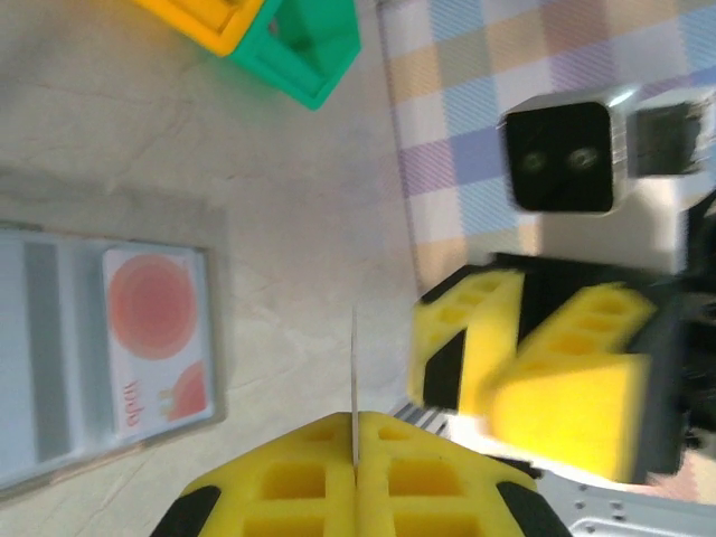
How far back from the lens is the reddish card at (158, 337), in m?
0.220 metres
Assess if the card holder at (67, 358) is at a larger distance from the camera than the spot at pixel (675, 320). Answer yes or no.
yes
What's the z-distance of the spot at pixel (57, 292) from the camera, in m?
0.180 metres
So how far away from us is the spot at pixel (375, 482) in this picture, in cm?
6.3 centimetres
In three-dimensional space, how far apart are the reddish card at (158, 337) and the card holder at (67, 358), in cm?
4.5 centimetres
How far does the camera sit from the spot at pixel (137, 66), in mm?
247 millimetres
